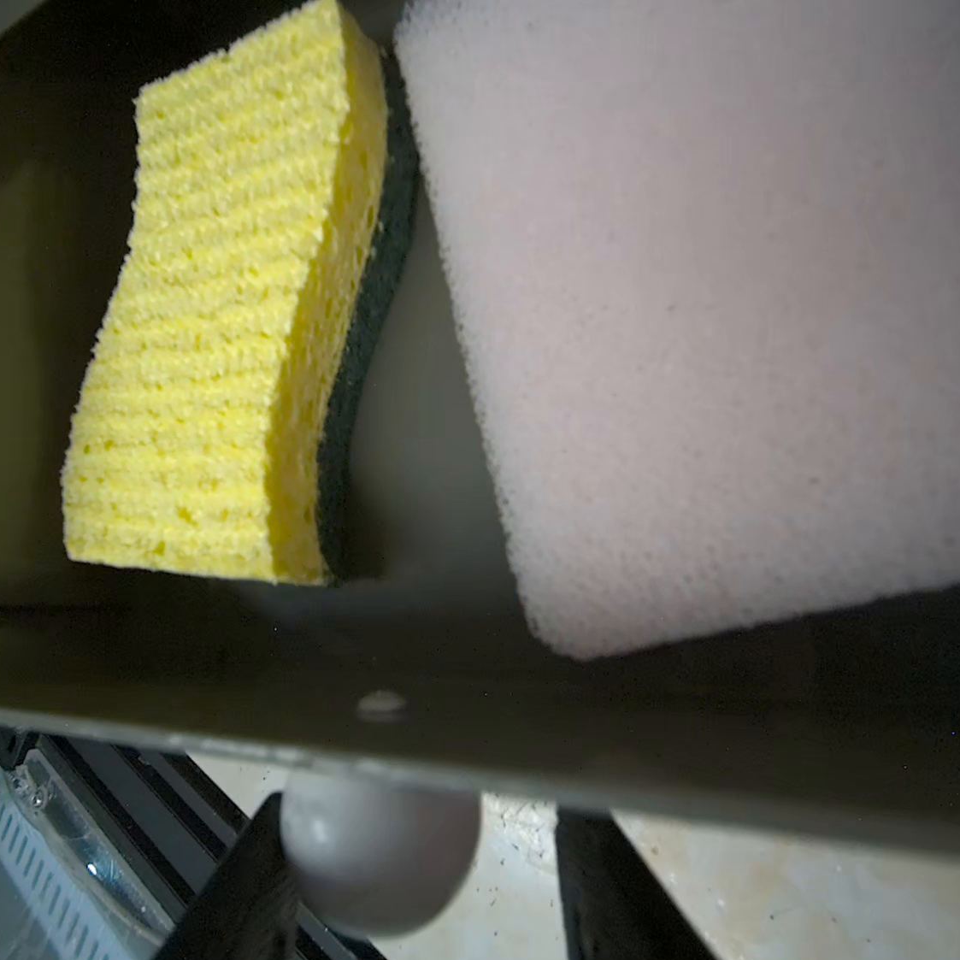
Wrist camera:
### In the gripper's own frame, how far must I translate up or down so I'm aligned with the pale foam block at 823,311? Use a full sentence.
The gripper's vertical error to the pale foam block at 823,311, expressed in its own frame, is 7.4 centimetres up.

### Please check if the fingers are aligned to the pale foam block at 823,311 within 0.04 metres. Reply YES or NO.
NO

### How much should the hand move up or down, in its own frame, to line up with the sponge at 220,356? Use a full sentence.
The gripper's vertical error to the sponge at 220,356, expressed in its own frame, is 6.0 centimetres up.

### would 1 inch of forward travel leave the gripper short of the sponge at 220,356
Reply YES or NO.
YES

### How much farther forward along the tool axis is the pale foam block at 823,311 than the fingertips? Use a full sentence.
The fingertips would draw level with the pale foam block at 823,311 after a forward move of 1.8 centimetres.

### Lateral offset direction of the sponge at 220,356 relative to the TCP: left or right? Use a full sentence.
The sponge at 220,356 lies to the gripper's left.

